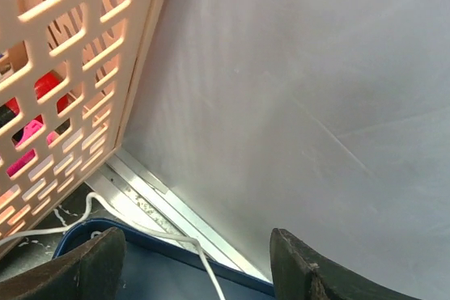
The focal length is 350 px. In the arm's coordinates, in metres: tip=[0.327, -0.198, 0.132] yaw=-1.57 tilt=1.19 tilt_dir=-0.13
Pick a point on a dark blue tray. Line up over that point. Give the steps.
Dark blue tray: pixel (166, 297)
Going straight down, the gripper lands at: (150, 262)
Gap right in the picture ≈ 0.013 m
Gap up in the picture ≈ -0.025 m
Picture right, in the arm's axes = (cos(yaw), sin(yaw)) = (cos(-1.57), sin(-1.57)) = (0.001, -1.000)
Picture up, in the arm's axes = (-sin(yaw), cos(yaw)) = (1.000, 0.001)
Move = gap right × picture right + gap up × picture up = 0.013 × (0.001, -1.000) + (-0.025) × (1.000, 0.001) = (-0.025, -0.013) m
New position = tip + move = (0.327, -0.198) + (-0.025, -0.013) = (0.302, -0.211) m
Distance to move = √((-0.025)² + (-0.013)²) = 0.028 m
Lined up already (within 0.02 m)? 0.028 ≥ 0.02, so no
